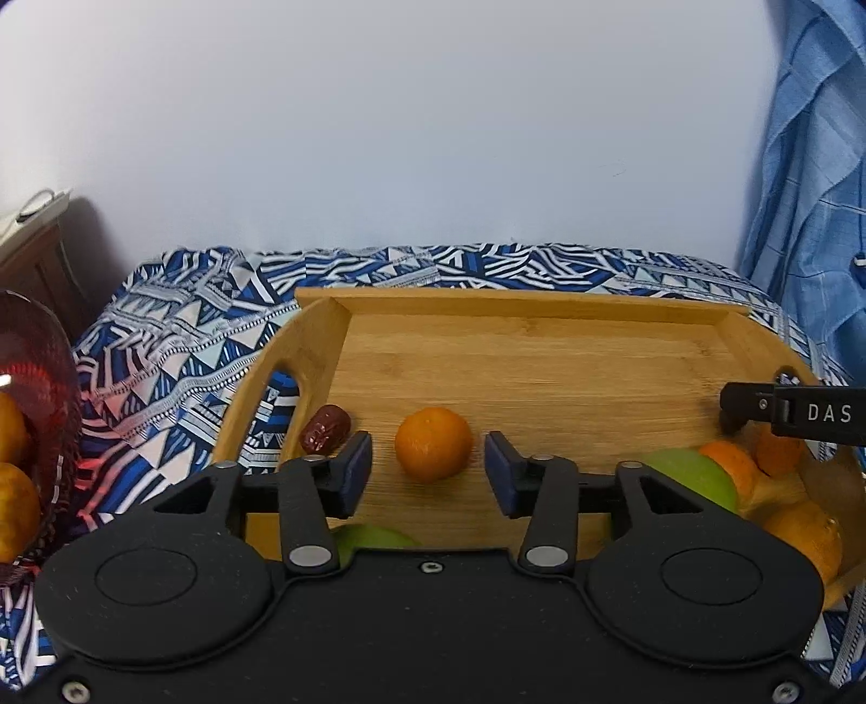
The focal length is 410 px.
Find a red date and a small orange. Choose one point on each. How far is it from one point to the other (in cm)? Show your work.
Red date: pixel (324, 429), depth ≈ 18.9 cm
Small orange: pixel (433, 443), depth ≈ 17.2 cm
Difference across the image ≈ 5.3 cm
Depth difference = 18.9 - 17.2 = 1.7 cm
Total distance = √(difference across the image² + depth difference²) = √(5.3² + 1.7²) = 5.6 cm
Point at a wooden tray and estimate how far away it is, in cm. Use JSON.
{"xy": [541, 346], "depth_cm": 26.0}
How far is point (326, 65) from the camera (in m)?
0.33
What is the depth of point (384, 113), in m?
0.37
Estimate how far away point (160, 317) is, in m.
0.33
